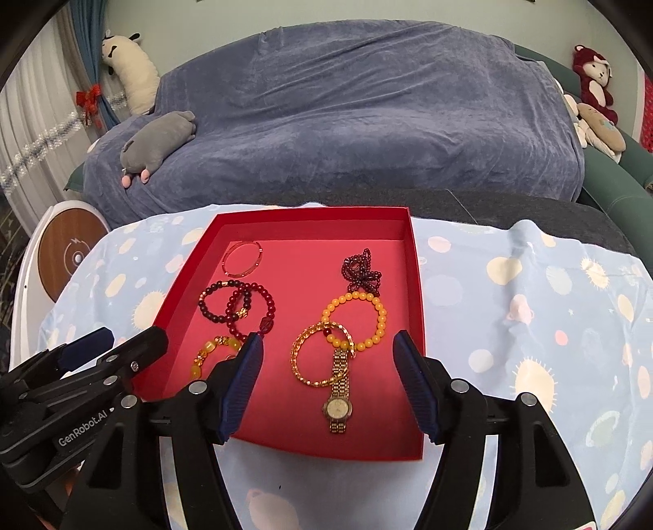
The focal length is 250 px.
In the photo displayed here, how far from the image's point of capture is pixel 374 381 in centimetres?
19.2

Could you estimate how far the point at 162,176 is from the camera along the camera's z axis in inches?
31.14

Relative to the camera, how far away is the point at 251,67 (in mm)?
895

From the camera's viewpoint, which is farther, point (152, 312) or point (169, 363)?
point (152, 312)

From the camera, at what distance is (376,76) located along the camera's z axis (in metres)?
0.81

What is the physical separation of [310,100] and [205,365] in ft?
3.51

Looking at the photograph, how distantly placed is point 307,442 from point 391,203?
1.053ft

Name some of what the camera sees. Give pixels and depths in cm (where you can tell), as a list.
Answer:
- gold bangle (310,359)
- watch (339,404): 17.7 cm

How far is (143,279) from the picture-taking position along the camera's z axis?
1.049ft

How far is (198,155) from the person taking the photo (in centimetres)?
79.1

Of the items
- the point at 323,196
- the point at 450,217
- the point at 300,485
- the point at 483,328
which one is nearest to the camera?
the point at 300,485

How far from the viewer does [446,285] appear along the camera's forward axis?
0.803ft

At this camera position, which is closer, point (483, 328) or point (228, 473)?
point (228, 473)

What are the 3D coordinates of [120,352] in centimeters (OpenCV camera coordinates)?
(-10.4, 3.9, 9.1)

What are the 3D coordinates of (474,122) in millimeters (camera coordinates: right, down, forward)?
(546, -567, 697)

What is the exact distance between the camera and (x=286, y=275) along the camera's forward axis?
0.922 ft

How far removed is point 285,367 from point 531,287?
0.27 meters

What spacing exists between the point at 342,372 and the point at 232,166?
78.3 centimetres
